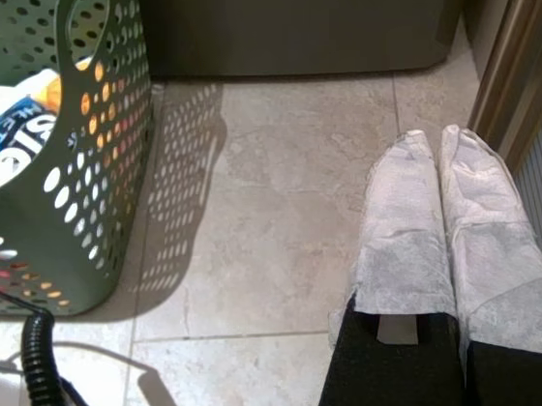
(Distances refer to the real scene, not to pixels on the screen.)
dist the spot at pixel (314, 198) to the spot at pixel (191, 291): 19 centimetres
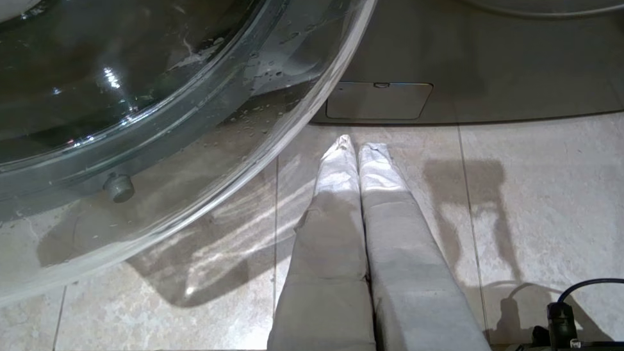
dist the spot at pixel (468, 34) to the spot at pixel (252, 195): 42 centimetres
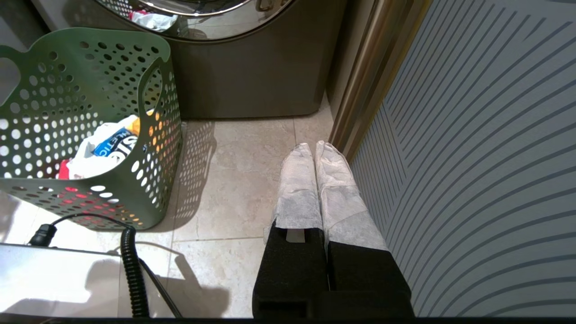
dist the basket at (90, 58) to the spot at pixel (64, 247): 45 centimetres
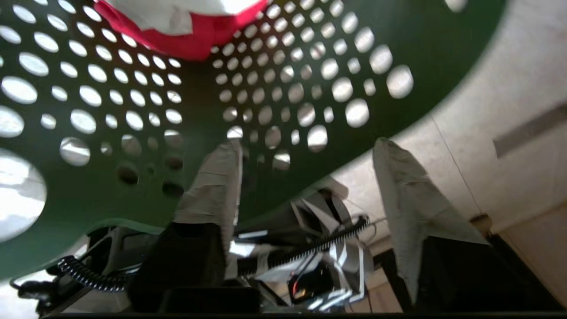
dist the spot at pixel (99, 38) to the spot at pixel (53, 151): 12 centimetres
